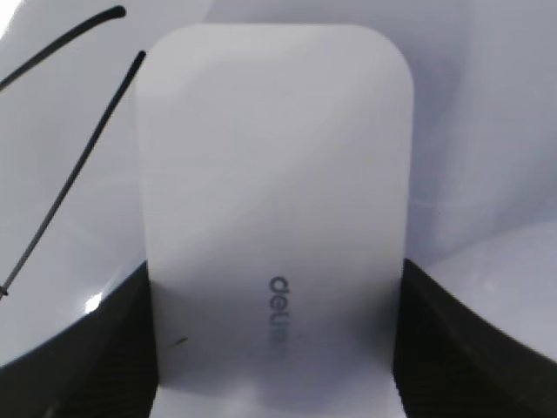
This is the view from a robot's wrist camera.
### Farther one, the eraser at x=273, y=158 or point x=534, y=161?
point x=534, y=161

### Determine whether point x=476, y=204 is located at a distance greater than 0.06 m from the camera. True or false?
true

